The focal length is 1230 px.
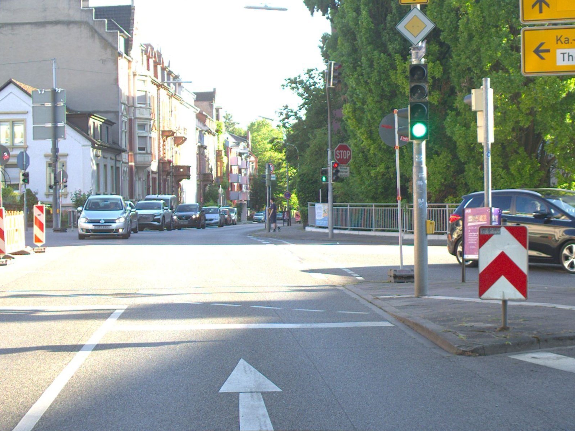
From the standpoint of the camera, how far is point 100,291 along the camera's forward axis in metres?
20.3

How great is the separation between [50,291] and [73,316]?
403 cm

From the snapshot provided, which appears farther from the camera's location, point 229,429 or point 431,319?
point 431,319

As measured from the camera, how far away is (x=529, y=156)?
143ft

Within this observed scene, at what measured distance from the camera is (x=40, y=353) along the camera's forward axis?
12.3 m

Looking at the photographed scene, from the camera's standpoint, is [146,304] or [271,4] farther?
[271,4]

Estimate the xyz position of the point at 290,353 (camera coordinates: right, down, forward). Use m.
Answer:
(0.03, 1.37, 12.23)

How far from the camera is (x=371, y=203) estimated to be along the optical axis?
182 ft

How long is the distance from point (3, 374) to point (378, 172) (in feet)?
133

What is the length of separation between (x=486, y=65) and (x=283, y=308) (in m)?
27.2

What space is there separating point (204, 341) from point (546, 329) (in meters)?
3.63

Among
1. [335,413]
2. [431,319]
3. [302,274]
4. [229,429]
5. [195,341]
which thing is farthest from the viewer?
[302,274]

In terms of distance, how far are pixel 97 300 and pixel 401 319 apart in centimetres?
524

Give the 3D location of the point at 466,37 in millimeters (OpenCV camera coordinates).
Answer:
(6350, -6274, 43812)

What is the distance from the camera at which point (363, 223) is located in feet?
172

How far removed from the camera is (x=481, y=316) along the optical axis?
594 inches

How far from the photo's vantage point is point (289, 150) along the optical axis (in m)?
76.3

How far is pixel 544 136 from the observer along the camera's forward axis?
45.3 m

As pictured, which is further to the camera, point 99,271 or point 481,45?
point 481,45

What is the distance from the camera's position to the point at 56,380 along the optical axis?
34.4 feet

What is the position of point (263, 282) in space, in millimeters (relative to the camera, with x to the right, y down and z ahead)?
(-421, 1190, 22132)

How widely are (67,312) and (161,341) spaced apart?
12.5 feet

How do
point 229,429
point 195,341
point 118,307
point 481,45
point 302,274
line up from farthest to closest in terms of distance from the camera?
point 481,45, point 302,274, point 118,307, point 195,341, point 229,429
